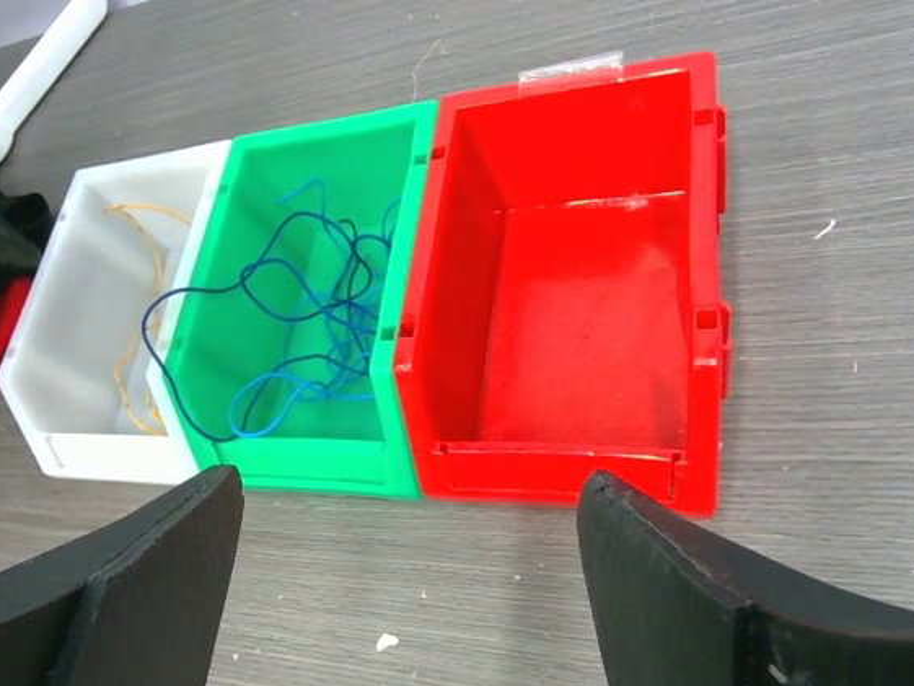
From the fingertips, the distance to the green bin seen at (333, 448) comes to 0.176m.
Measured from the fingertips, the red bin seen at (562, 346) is 0.211m away.
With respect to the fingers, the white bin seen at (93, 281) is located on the left.
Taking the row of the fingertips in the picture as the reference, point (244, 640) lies below it.
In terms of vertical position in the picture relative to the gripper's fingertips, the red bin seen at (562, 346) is further up.
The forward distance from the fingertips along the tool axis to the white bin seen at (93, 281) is 0.249m.
